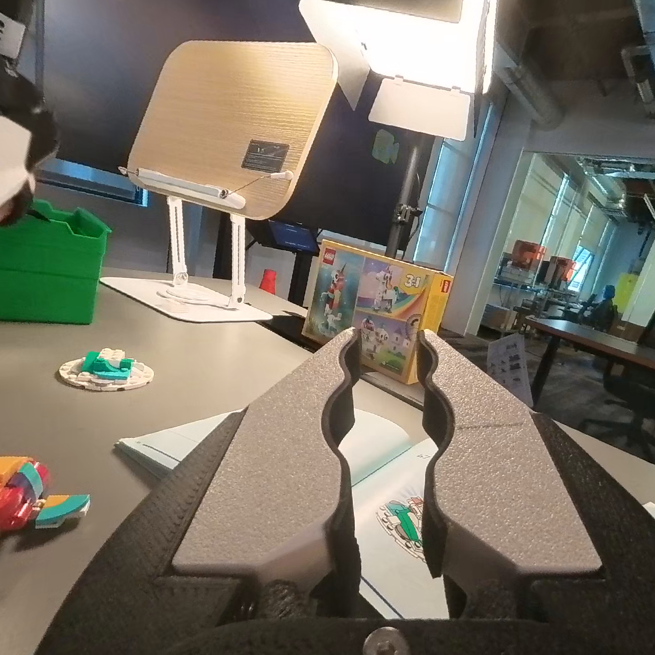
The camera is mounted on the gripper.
From the camera, how far is point (52, 324)?
=> The z-distance from the camera to point (52, 324) is 46.4 cm.
Okay, the Lego box at (377, 302) versus the book stand at (230, 130): which one's closer to the camera?
=> Of the two, the Lego box at (377, 302) and the book stand at (230, 130), the one nearest the camera is the Lego box.
which is nearer, point (170, 589) or the green bin at (25, 272)
=> Looking at point (170, 589) and the green bin at (25, 272), what sits nearer the lens is point (170, 589).
Of point (10, 281) and point (277, 56), which sits deeper in the scene?
=> In terms of distance to the camera, between point (10, 281) and point (277, 56) the larger belongs to point (277, 56).
Of point (94, 136) and point (201, 518), which one is farther from the camera?
=> Given point (201, 518) and point (94, 136), the farther one from the lens is point (94, 136).
Find out if point (493, 421) is farther than 20 cm from the camera
=> No
